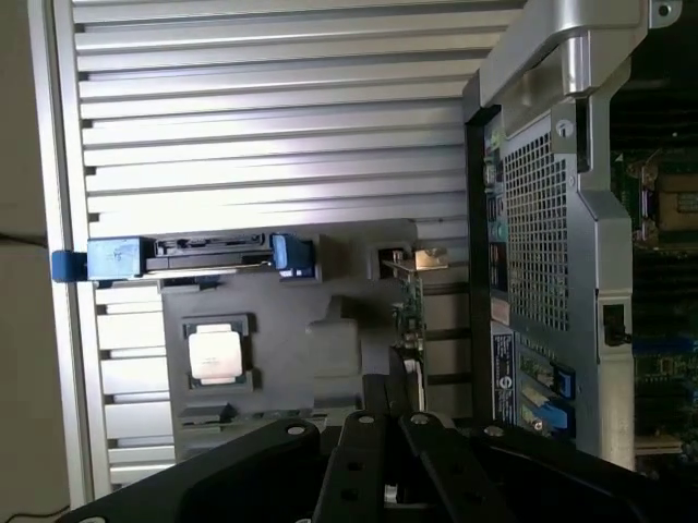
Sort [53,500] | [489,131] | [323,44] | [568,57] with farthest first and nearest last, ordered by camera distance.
[53,500], [323,44], [489,131], [568,57]

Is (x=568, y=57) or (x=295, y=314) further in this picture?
(x=295, y=314)

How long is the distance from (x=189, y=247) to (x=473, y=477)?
0.170 m

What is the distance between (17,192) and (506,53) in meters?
1.354

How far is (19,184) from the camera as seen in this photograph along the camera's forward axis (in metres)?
1.162

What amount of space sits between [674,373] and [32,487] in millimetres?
1533

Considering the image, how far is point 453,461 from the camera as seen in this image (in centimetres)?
8.7

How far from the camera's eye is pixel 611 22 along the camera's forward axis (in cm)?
19.2

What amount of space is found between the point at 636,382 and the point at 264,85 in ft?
1.305

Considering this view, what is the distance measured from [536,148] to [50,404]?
4.593 feet

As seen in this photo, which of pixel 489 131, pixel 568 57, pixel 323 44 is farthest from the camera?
pixel 323 44

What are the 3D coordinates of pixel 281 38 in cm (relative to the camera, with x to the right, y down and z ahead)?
(-5.5, -19.0, 35.5)

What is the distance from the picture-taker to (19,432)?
1.191m

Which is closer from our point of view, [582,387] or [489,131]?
[582,387]

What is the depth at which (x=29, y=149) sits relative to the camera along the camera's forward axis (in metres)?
1.157

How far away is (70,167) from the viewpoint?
0.356 m

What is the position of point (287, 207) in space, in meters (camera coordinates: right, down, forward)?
(-0.051, -0.050, 0.361)

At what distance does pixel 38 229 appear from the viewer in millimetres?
1164

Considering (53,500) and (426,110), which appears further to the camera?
(53,500)

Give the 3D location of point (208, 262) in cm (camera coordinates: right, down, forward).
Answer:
(-6.8, -0.2, 20.8)

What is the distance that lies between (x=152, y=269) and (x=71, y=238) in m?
0.212

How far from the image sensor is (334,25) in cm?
35.4

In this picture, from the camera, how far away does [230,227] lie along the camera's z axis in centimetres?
36.2
